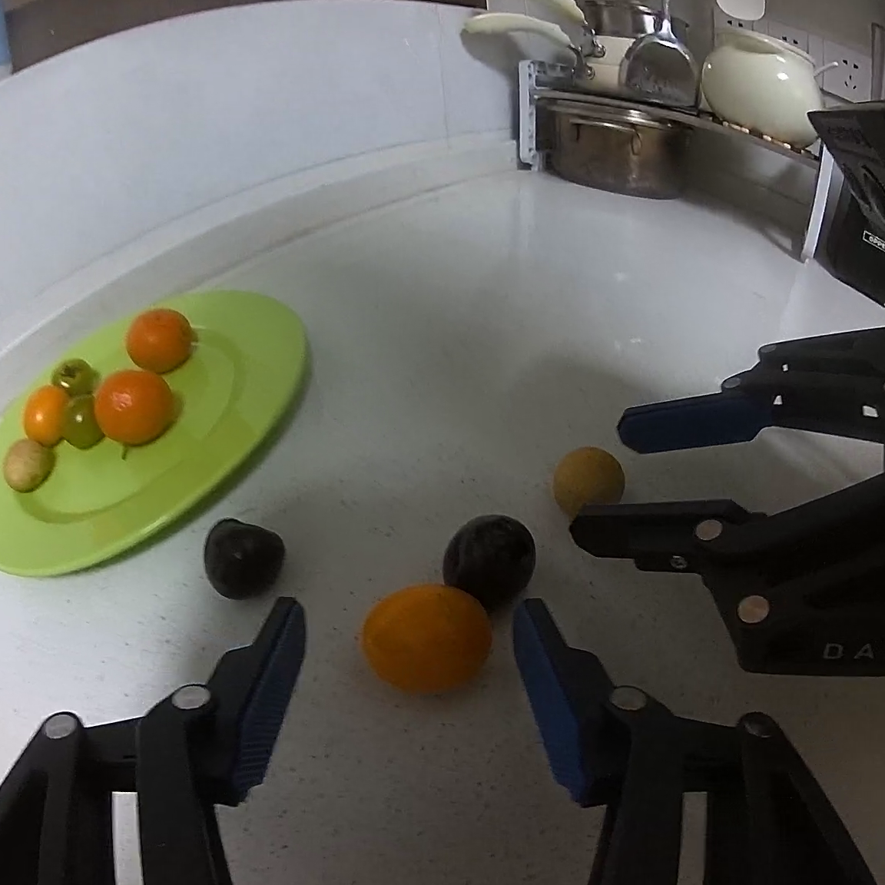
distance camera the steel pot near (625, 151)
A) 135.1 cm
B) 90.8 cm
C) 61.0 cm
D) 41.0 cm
D)
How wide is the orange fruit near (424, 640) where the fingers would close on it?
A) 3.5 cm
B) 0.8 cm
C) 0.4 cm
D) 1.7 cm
A)
